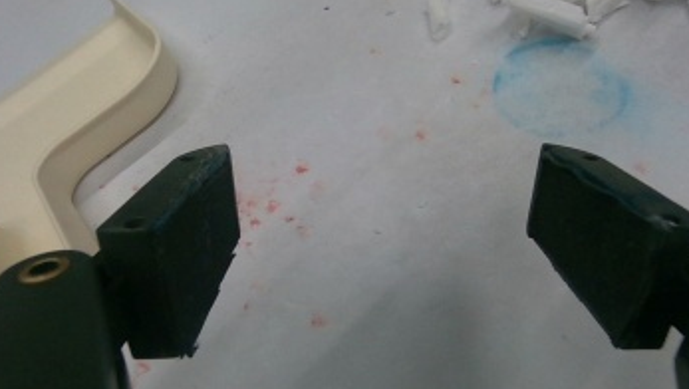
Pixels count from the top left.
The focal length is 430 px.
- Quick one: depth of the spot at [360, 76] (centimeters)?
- Its depth is about 18.2 cm.
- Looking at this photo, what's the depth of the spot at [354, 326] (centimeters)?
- Around 12.6 cm.
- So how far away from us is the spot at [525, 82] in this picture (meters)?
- Roughly 0.159 m.
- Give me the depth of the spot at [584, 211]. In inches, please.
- Roughly 2.8 in.
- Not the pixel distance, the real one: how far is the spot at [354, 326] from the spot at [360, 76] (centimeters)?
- Roughly 10.5 cm in a straight line.
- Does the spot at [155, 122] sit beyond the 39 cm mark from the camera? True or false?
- False.
